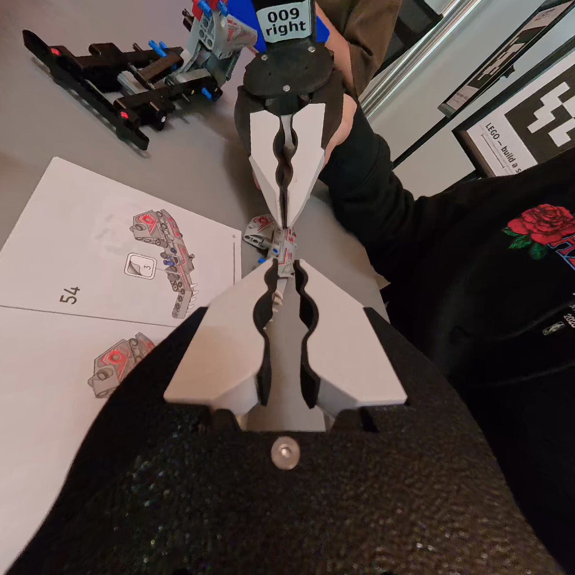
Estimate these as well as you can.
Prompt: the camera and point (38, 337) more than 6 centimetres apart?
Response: yes

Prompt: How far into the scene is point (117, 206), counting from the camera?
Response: 15.9 centimetres

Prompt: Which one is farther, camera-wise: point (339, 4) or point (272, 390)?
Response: point (339, 4)

